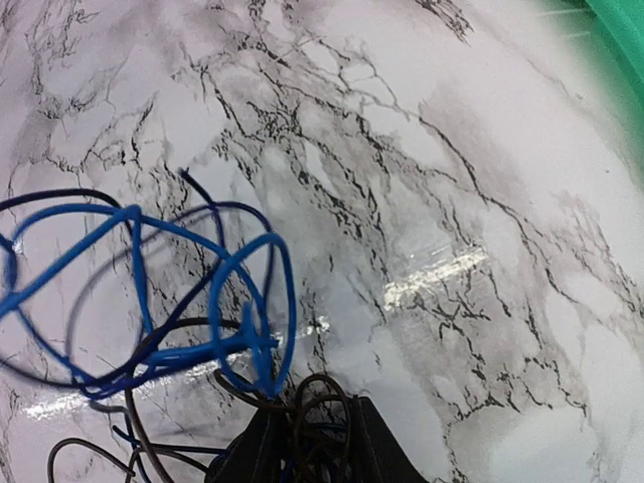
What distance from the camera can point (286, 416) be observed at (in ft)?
0.27

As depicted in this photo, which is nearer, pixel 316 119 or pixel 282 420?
pixel 282 420

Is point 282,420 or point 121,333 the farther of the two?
point 121,333

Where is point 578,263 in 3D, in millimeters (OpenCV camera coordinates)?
(92, 8, 97)

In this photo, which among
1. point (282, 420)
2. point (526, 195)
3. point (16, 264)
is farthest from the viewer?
point (16, 264)

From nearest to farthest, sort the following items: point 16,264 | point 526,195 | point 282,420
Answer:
point 282,420 < point 526,195 < point 16,264

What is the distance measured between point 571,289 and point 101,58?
0.768 ft

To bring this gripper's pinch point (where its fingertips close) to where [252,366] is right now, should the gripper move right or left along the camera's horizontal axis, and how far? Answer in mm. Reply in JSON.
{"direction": "left", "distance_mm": 21}

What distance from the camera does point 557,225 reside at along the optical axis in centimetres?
10.0

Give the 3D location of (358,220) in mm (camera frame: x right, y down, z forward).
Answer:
(14, -6, 109)

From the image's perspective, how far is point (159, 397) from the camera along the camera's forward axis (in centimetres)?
10.5

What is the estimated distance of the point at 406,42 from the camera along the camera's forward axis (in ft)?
0.40

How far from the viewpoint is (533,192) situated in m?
0.10

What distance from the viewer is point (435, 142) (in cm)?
11.1

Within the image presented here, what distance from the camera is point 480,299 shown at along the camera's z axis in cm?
10.0

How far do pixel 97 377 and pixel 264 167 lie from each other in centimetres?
10.3

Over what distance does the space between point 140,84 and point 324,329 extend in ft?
0.43

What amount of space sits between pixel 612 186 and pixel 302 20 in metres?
0.14

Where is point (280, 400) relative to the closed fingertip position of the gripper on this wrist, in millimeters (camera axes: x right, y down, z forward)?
(-12, -1, 7)

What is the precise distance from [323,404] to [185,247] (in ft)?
0.23

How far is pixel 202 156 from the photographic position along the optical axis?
12.1 cm

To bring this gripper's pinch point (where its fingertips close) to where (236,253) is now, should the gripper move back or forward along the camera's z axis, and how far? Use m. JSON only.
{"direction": "forward", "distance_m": 0.018}

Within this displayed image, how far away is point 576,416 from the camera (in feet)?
0.28

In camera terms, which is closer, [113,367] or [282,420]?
[282,420]

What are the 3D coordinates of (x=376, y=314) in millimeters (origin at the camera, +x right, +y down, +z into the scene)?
(19, 23, 103)

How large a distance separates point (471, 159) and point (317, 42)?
76 millimetres

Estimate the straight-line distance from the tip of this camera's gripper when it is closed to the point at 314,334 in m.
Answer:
0.03
